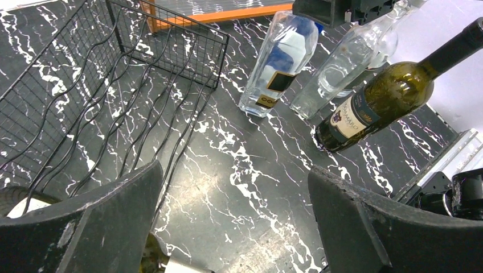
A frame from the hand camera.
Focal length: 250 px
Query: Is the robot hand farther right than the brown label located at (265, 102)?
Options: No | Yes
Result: No
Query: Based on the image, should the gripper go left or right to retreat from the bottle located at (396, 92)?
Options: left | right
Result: left
